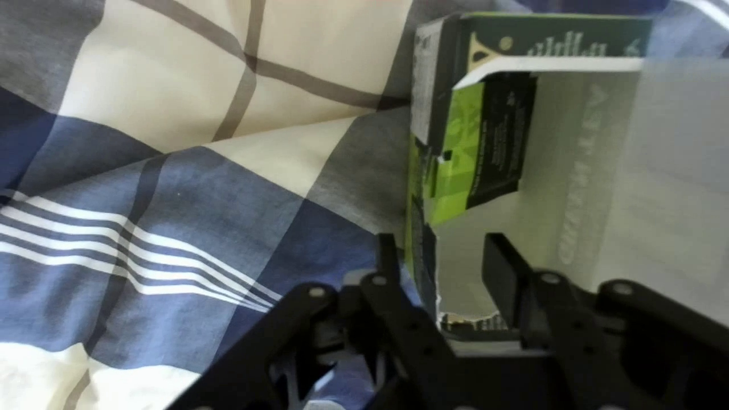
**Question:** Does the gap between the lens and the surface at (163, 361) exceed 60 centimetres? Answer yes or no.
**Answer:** No

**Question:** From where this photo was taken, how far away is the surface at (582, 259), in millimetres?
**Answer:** 196

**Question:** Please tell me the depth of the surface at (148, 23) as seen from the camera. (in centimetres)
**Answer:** 20.9

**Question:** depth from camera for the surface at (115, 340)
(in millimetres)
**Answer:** 255

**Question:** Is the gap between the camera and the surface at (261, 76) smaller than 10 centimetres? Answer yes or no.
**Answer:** No

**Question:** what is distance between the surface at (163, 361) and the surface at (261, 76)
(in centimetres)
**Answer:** 19.1

